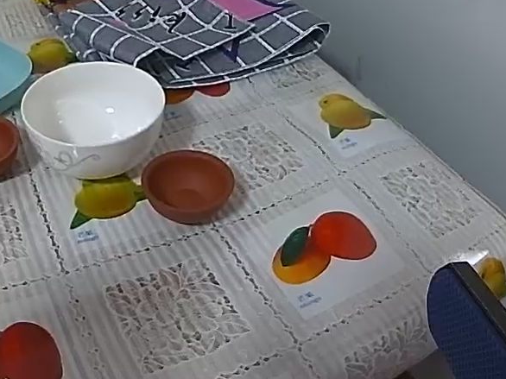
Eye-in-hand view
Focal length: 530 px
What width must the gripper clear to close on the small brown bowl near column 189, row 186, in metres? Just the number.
0.072

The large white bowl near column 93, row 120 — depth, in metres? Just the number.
0.489

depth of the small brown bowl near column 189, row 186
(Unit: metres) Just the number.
0.434

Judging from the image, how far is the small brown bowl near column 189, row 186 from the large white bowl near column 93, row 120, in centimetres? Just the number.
11.9

